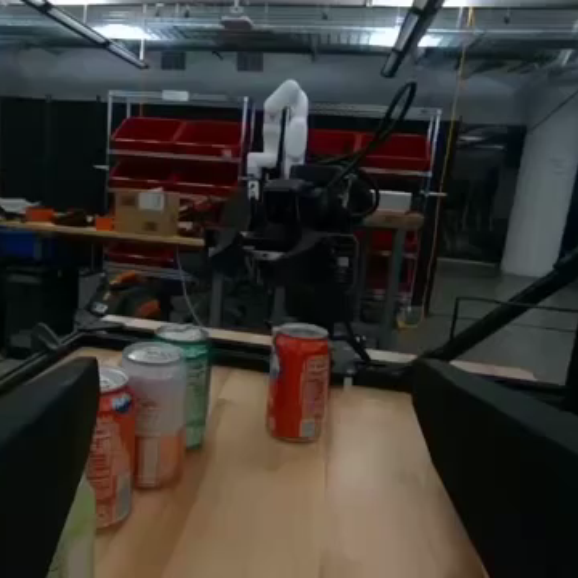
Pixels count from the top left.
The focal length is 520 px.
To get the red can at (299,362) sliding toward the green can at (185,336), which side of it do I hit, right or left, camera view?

right

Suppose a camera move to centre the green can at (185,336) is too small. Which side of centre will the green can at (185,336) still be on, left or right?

left

